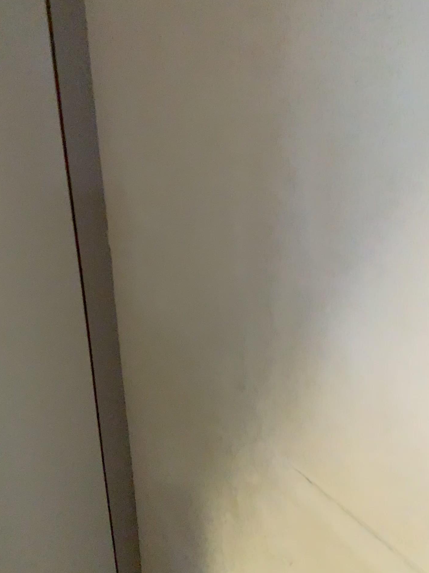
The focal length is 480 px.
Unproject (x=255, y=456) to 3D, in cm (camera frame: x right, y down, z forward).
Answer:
(4, 17, 48)

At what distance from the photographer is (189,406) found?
595mm

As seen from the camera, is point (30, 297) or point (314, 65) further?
point (30, 297)

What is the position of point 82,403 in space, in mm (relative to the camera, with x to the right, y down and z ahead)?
(-211, 188, 775)

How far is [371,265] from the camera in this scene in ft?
1.01

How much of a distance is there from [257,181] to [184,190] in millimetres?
124

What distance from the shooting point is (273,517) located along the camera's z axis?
48 cm

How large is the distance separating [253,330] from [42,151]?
389 mm

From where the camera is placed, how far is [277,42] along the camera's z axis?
34cm

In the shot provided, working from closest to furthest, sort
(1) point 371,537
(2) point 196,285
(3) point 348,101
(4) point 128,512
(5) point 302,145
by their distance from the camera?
(3) point 348,101 → (5) point 302,145 → (1) point 371,537 → (2) point 196,285 → (4) point 128,512

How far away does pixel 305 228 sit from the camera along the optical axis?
0.35 meters

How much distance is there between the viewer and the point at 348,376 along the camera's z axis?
1.13ft

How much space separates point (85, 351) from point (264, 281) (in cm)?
43

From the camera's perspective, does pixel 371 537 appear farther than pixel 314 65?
Yes

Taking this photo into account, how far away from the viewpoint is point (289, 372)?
40cm

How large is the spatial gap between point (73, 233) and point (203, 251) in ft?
0.91

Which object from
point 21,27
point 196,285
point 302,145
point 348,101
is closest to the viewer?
point 348,101

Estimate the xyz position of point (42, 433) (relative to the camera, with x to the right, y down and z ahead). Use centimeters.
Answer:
(-26, 22, 74)

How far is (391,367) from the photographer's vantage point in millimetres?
309

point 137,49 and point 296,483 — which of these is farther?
point 137,49

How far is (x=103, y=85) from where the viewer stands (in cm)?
61

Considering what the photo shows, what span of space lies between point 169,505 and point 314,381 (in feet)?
1.51

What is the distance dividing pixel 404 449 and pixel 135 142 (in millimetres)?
432
